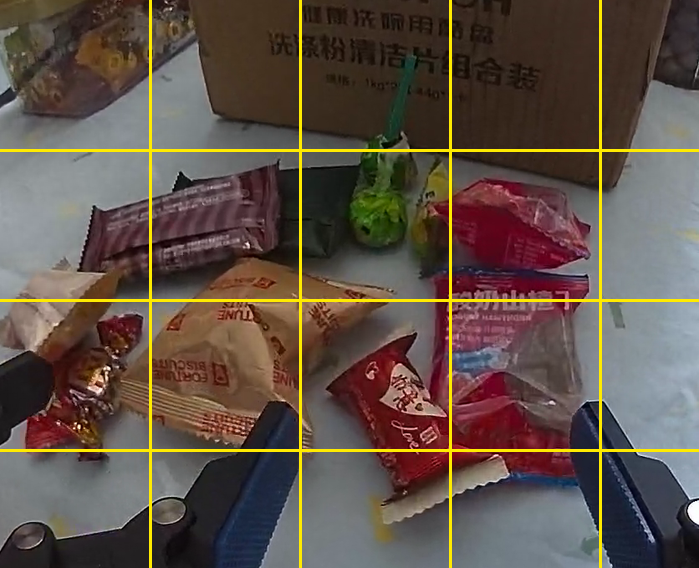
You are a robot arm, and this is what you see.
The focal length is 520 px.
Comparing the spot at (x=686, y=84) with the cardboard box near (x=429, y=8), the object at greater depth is the spot at (x=686, y=84).
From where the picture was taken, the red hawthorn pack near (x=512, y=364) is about 154 millimetres away.
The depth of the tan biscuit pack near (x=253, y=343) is 144 millimetres.
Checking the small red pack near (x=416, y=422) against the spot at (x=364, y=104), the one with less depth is the small red pack near (x=416, y=422).
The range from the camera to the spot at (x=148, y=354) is 152 millimetres.
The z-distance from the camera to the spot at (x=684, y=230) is 203 millimetres.
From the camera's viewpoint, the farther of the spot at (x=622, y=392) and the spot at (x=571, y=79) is the spot at (x=571, y=79).
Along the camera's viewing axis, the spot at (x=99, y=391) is 161 millimetres out.
